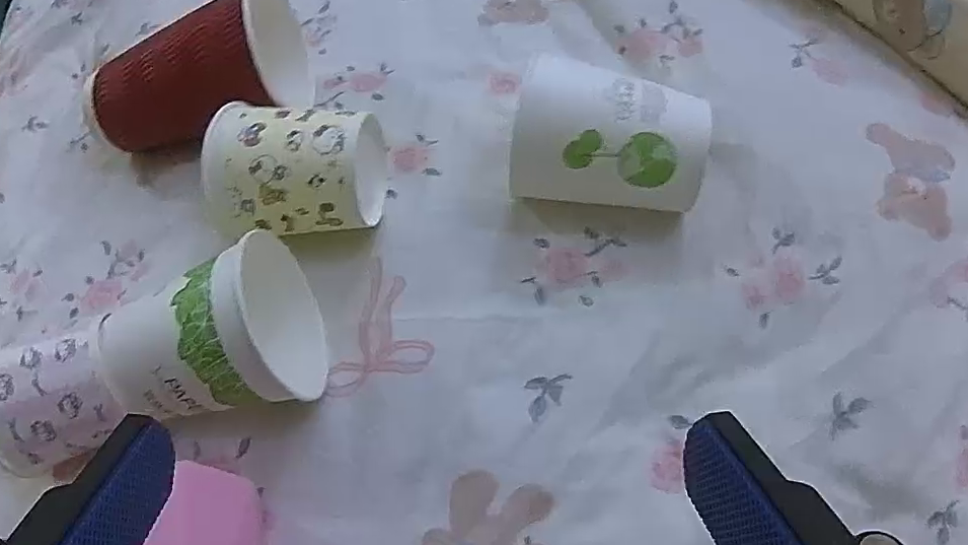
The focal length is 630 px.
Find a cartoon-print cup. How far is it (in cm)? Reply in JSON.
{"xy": [596, 136], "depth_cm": 24.4}
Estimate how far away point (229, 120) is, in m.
0.274
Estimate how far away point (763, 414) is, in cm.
21.1
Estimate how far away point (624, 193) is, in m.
0.255
